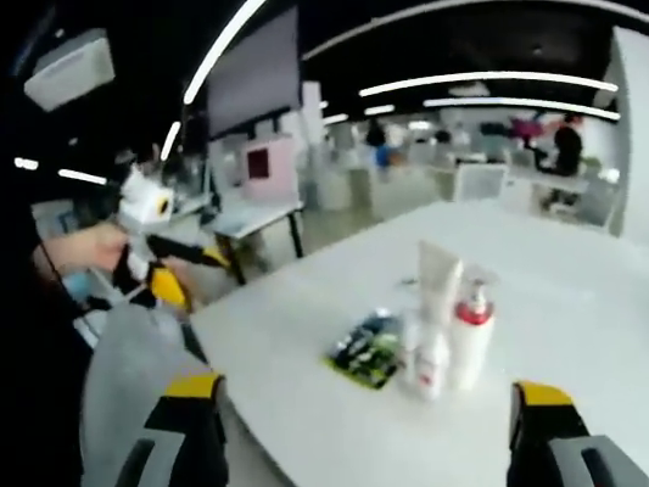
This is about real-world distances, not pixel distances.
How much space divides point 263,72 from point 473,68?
4204mm

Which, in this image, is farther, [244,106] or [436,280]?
[244,106]

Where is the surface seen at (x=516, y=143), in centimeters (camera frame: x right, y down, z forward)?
(306.0, -175.9, 314.1)

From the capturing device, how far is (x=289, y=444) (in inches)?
9.48

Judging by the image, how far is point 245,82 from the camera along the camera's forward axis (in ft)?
2.33

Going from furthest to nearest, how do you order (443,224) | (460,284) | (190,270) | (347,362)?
(190,270), (443,224), (347,362), (460,284)

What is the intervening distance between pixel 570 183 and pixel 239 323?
292.7 centimetres

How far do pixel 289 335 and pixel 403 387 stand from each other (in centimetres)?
23.0

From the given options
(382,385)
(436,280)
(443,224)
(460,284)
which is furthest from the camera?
(443,224)

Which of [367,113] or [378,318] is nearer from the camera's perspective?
[378,318]

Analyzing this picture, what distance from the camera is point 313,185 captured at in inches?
157.35

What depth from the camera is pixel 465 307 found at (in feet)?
0.78

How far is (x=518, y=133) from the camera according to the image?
121.71 inches

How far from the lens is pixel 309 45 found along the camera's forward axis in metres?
3.09

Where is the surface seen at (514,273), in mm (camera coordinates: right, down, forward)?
(439, 63, 480)

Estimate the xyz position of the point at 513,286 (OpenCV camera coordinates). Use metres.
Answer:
(0.397, 0.087, 0.435)

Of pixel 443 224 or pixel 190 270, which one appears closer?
pixel 443 224

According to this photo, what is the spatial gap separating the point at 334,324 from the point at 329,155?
3.67 meters

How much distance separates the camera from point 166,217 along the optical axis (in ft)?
1.08

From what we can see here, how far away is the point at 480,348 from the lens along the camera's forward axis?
23.3 cm

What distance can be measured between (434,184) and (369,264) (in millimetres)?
2154

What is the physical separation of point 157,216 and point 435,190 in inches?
102.16

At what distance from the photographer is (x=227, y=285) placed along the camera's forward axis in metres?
1.79
